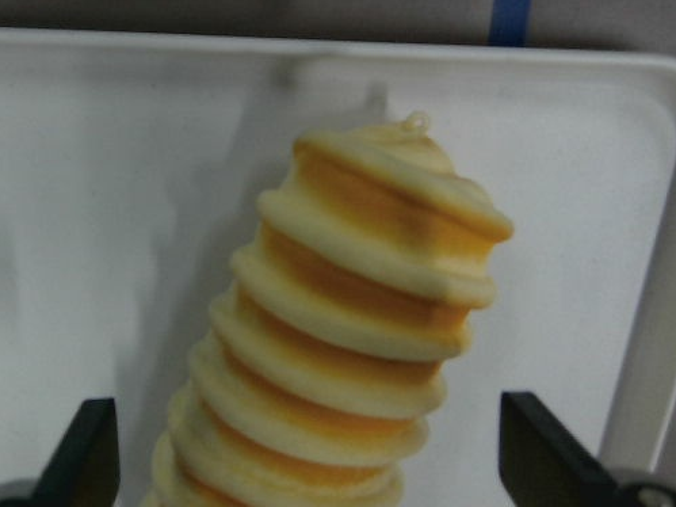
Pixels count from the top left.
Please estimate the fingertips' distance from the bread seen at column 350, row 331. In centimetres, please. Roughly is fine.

The distance separating the bread seen at column 350, row 331 from the fingertips is 3cm.

